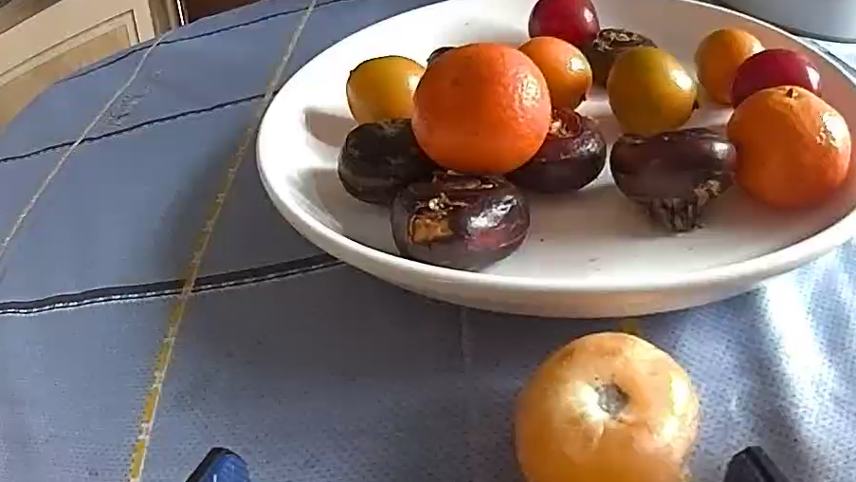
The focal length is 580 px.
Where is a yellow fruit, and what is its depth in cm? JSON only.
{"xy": [607, 415], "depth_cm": 12.0}
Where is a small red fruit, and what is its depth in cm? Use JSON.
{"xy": [775, 68], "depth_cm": 20.1}
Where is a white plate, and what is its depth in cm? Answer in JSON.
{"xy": [591, 256], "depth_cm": 18.5}
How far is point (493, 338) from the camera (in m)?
0.177
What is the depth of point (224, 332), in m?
0.190
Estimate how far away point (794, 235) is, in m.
0.173
